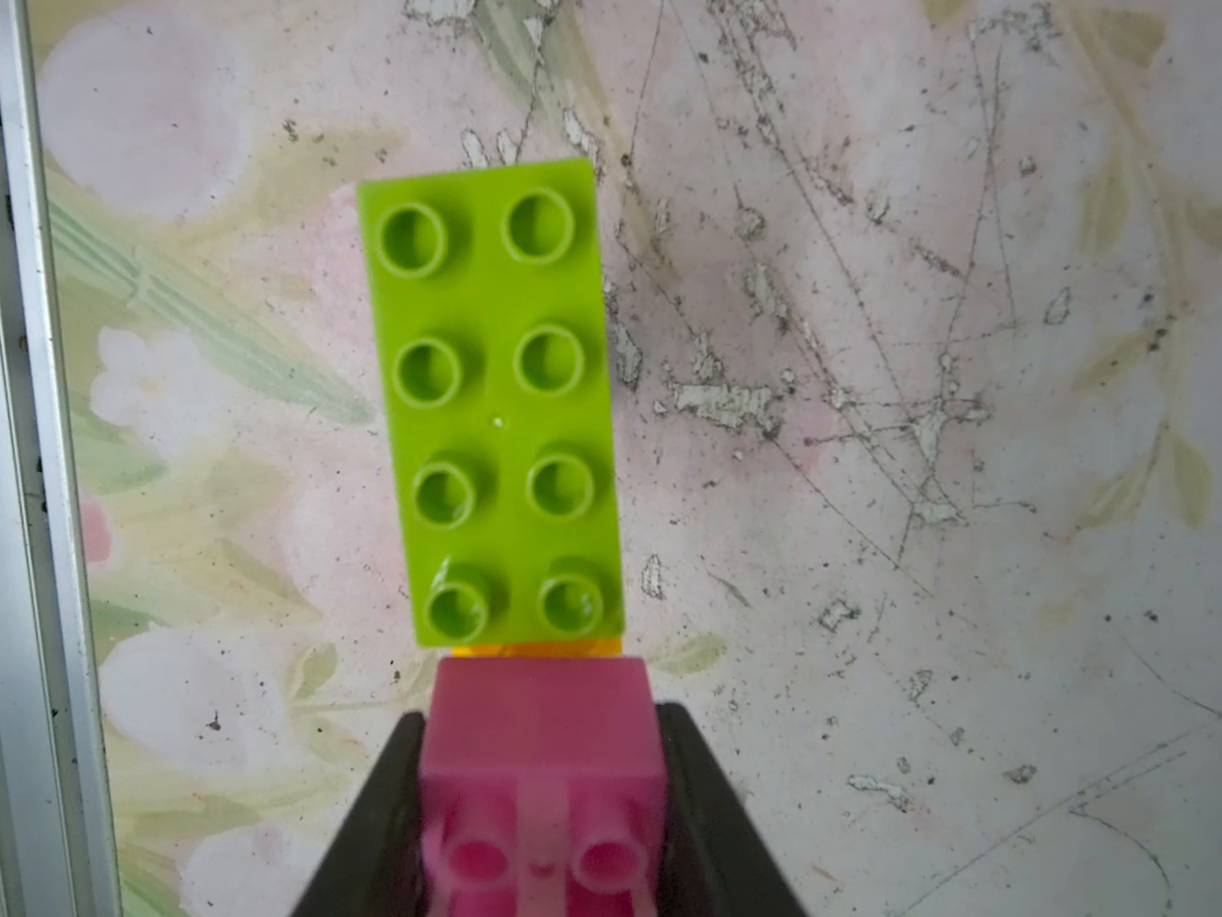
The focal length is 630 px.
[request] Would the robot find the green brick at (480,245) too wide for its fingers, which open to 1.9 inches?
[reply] No
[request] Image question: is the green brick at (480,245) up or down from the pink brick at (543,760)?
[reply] Up
